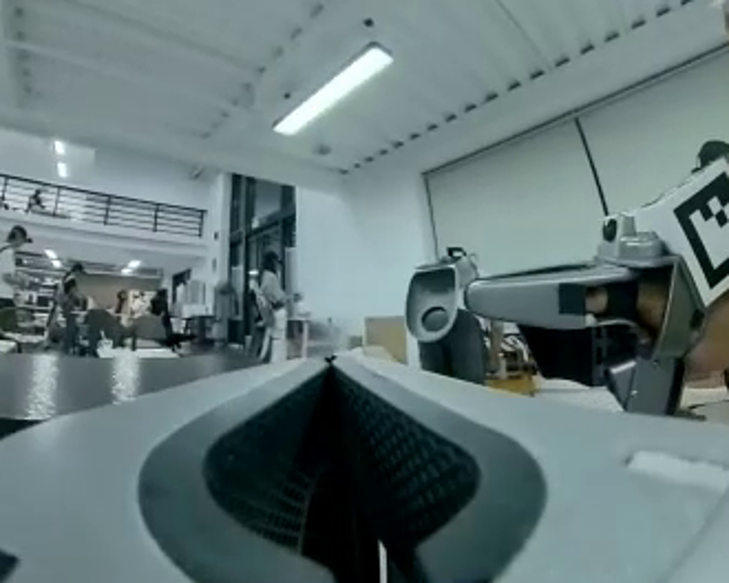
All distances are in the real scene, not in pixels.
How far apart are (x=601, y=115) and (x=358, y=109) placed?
2.30m

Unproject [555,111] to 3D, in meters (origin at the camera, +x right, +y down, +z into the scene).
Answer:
(1.800, -1.524, 2.548)

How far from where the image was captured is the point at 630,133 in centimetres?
227.8

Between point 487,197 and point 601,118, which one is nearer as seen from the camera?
point 601,118

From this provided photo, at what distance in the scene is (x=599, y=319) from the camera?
197 mm

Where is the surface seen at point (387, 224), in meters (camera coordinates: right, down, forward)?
(0.296, -0.823, 4.113)

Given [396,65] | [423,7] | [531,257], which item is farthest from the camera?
[531,257]

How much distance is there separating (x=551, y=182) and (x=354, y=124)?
2059 millimetres

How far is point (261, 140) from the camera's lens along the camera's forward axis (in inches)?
128.18

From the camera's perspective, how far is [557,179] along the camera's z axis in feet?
9.21

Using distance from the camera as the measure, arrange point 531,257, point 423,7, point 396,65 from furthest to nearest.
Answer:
point 531,257, point 396,65, point 423,7

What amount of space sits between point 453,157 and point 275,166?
210.7 centimetres

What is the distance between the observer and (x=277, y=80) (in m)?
2.25

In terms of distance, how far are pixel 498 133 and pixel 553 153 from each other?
57.5cm

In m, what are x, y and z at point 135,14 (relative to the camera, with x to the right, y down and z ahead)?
(-1.501, -1.705, 1.365)

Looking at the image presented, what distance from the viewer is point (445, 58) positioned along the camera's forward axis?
2229mm

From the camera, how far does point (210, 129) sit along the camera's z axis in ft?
9.63

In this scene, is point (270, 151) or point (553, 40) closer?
point (553, 40)

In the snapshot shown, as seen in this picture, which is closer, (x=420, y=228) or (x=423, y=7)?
(x=423, y=7)

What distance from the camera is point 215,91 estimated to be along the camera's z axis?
92.15 inches

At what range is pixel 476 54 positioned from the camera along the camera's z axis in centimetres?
219.5

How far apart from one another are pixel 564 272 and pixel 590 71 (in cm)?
328.1

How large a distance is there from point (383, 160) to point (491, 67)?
6.144ft
